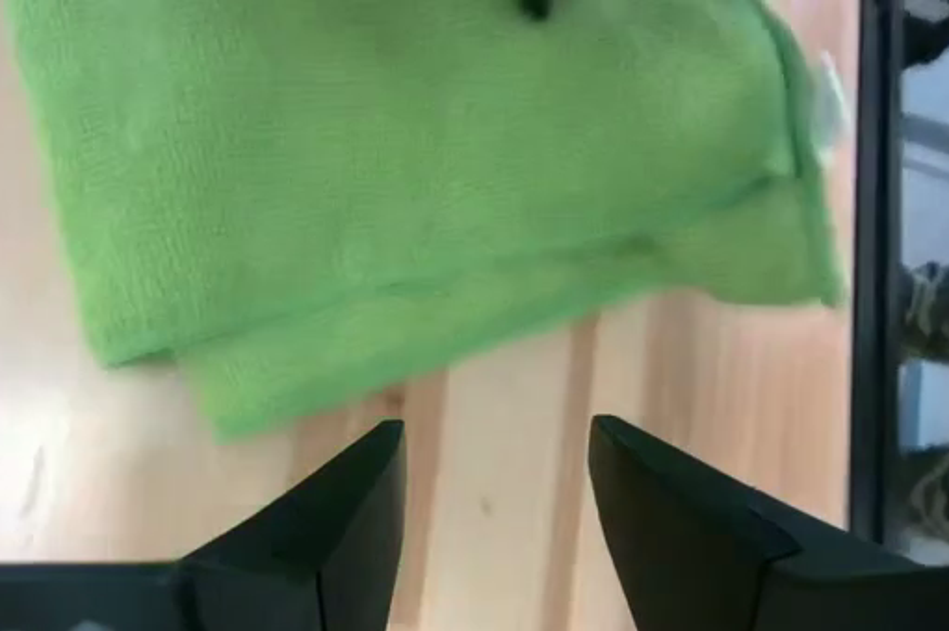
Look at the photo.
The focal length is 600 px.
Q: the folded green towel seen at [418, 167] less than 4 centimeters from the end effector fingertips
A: No
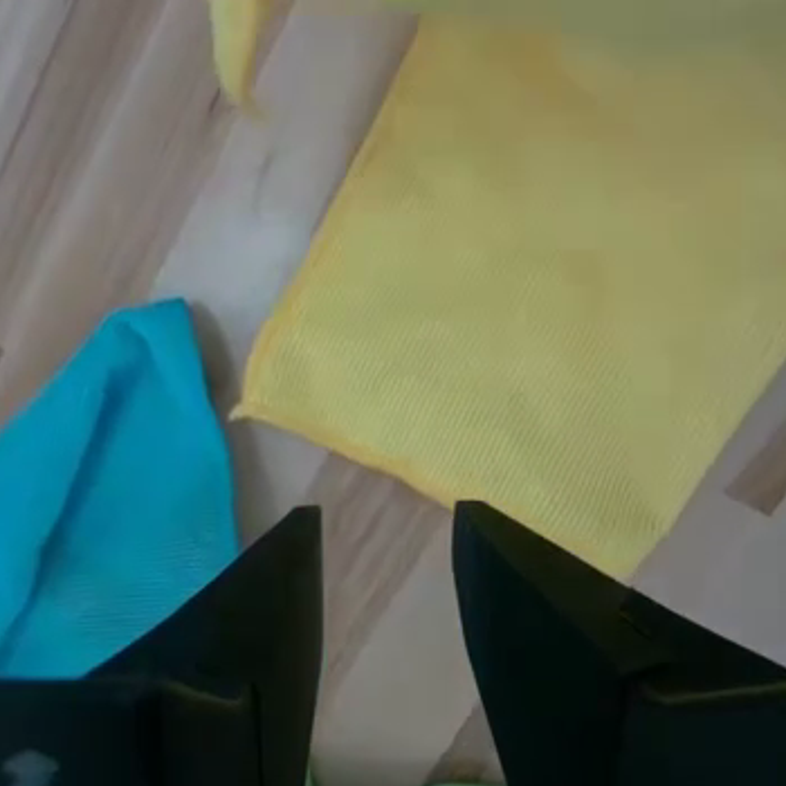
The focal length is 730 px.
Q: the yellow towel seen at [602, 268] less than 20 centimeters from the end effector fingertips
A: Yes
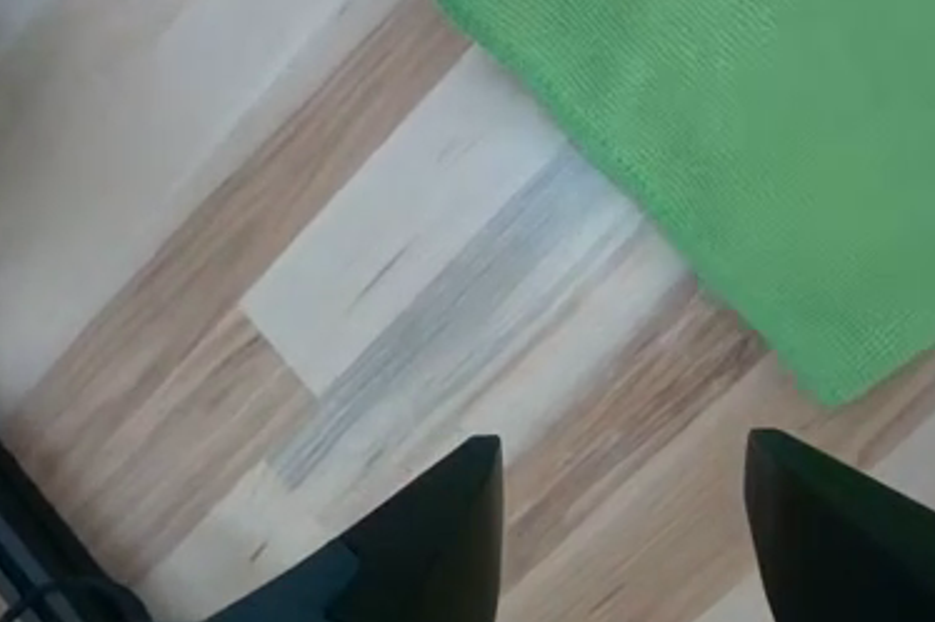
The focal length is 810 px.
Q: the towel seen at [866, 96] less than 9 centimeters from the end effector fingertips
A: No
